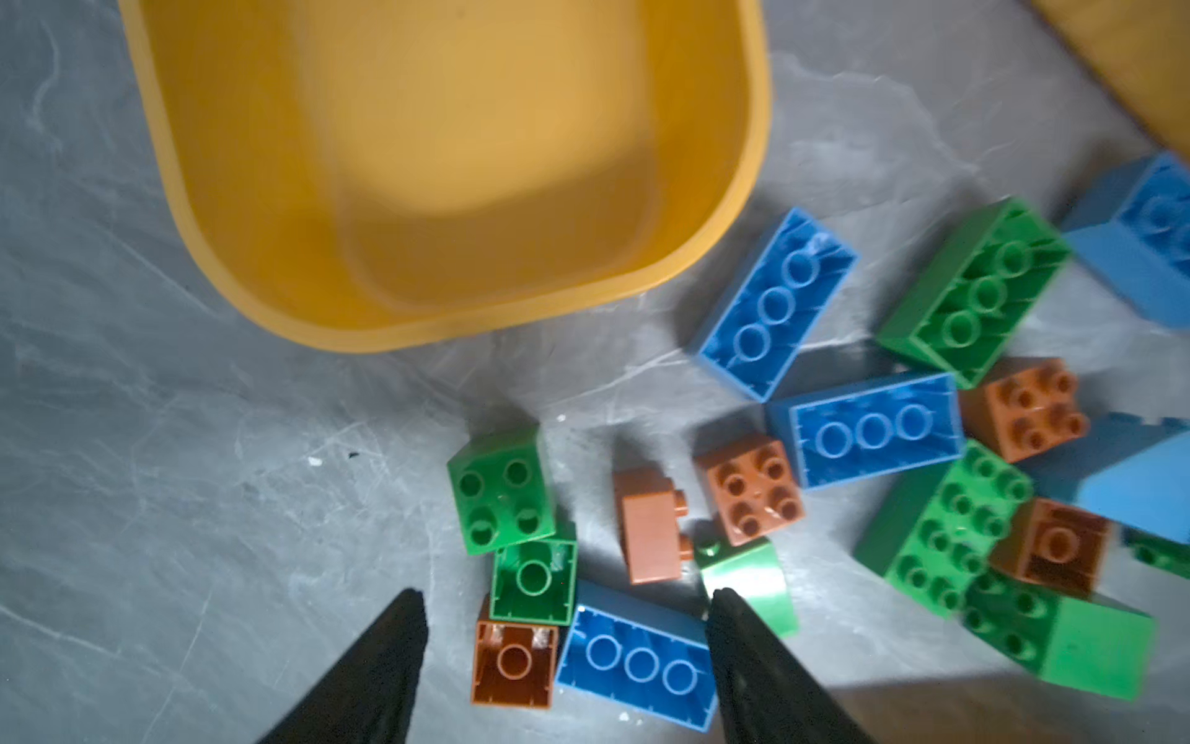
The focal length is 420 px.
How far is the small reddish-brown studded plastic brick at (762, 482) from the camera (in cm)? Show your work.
Actual span ≈ 3.1 cm
Edge pixels: (715, 502), (790, 471)
Span in the image = √((790 - 715)² + (502 - 471)²) = 81 px
Distance from the camera = focal length × actual span / span in the image = 420 × 3.1 / 81 = 16.1 cm
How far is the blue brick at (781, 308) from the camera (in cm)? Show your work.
Actual span ≈ 3.5 cm
Edge pixels: (735, 277), (811, 328)
Span in the image = √((811 - 735)² + (328 - 277)²) = 92 px
Distance from the camera = focal length × actual span / span in the image = 420 × 3.5 / 92 = 16.0 cm
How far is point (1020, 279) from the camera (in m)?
0.166
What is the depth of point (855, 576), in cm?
18.6
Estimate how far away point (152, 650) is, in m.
0.181
